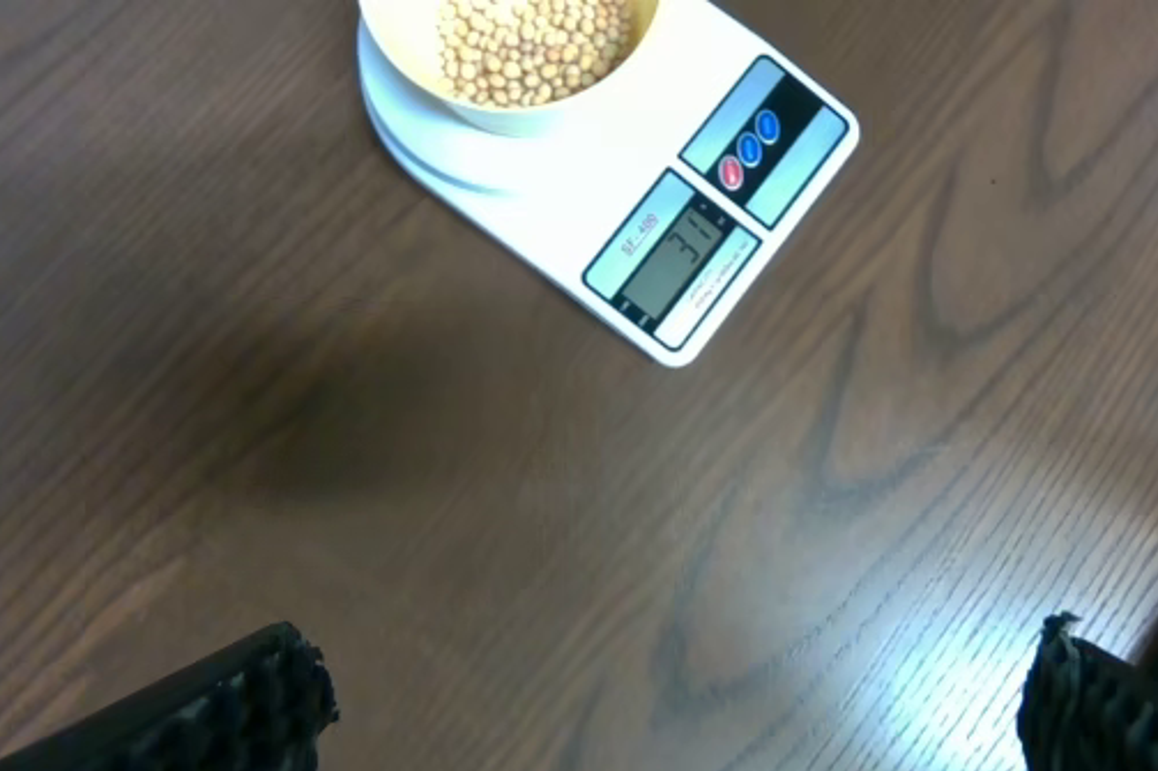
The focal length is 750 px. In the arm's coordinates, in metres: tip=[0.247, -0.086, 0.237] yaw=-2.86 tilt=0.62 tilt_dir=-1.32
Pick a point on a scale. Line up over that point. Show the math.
Scale: at (645, 203)
Where the gripper would land: (666, 581)
Error right in the image ~ -0.011 m
Error up in the image ~ 0.170 m
Image right, in the arm's axes = (cos(yaw), sin(yaw)) = (cos(-2.86), sin(-2.86)) = (-0.961, -0.278)
Image up, in the arm's axes = (-sin(yaw), cos(yaw)) = (0.278, -0.961)
Move = error right * image right + error up * image up = -0.011 * (-0.961, -0.278) + 0.170 * (0.278, -0.961) = (0.058, -0.160) m
New position = tip + move = (0.247, -0.086) + (0.058, -0.160) = (0.305, -0.246) m
Length of the move = sqrt(0.058**2 + (-0.160)**2) = 0.170 m
Lined up before moving (within 0.02 m)? 0.170 >= 0.02, so no
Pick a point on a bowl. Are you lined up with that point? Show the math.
Bowl: at (410, 58)
Where the gripper would land: (666, 581)
Error right in the image ~ -0.106 m
Error up in the image ~ 0.209 m
Image right, in the arm's axes = (cos(yaw), sin(yaw)) = (cos(-2.86), sin(-2.86)) = (-0.961, -0.278)
Image up, in the arm's axes = (-sin(yaw), cos(yaw)) = (0.278, -0.961)
Move = error right * image right + error up * image up = -0.106 * (-0.961, -0.278) + 0.209 * (0.278, -0.961) = (0.160, -0.171) m
New position = tip + move = (0.247, -0.086) + (0.160, -0.171) = (0.407, -0.257) m
Length of the move = sqrt(0.160**2 + (-0.171)**2) = 0.234 m
Lined up (within 0.02 m)? 0.234 >= 0.02, so no
